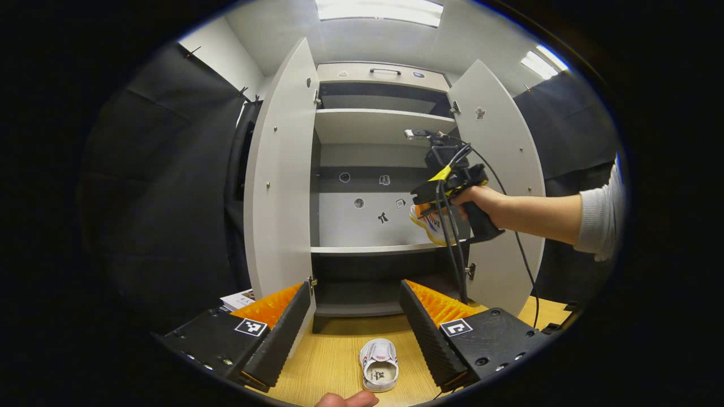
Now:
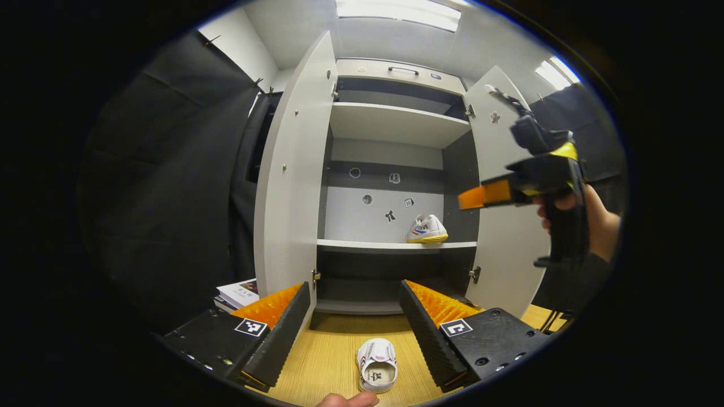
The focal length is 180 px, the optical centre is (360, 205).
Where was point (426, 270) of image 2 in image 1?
[425, 269]
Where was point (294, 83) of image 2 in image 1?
[272, 95]
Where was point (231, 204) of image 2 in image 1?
[226, 216]
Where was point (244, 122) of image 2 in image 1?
[232, 133]
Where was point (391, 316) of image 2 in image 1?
[391, 317]
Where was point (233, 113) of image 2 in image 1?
[221, 125]
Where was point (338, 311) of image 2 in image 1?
[339, 314]
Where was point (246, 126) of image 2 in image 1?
[235, 136]
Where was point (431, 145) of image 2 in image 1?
[419, 144]
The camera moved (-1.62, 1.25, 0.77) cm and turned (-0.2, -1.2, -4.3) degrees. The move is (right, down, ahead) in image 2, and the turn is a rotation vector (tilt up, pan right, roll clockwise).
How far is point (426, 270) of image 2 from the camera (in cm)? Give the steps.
Match in image 1: (425, 269)
Lens distortion: too large to triangulate
Depth by eye: about 63.3 cm
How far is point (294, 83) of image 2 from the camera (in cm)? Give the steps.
Match in image 1: (272, 95)
Lens distortion: too large to triangulate
Depth by eye: about 18.5 cm
